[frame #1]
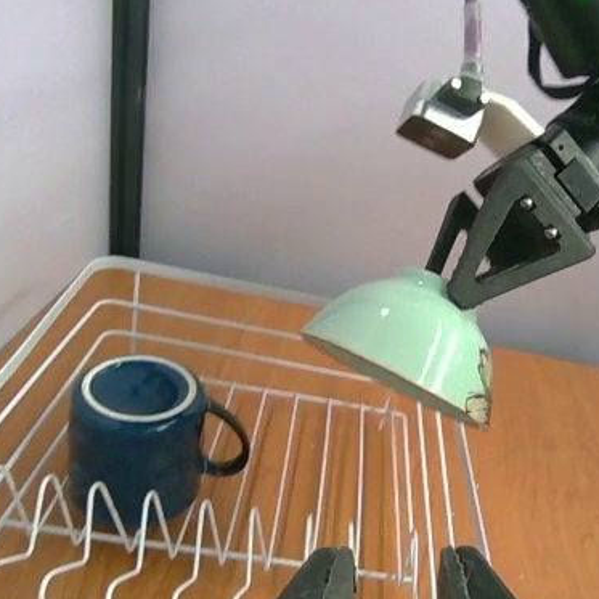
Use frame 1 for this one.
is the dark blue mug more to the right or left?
left
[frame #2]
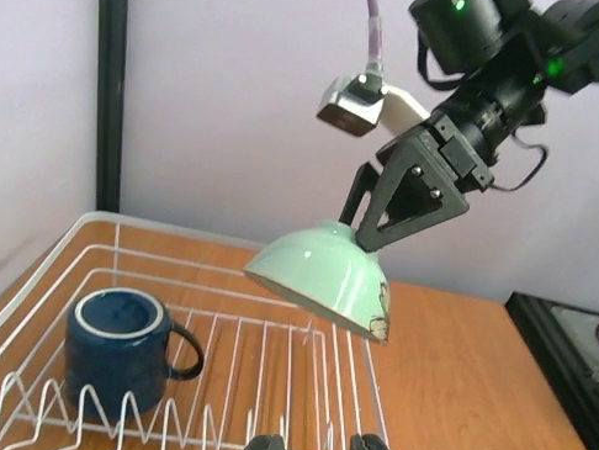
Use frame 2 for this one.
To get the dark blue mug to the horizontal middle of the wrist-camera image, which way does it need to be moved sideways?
right
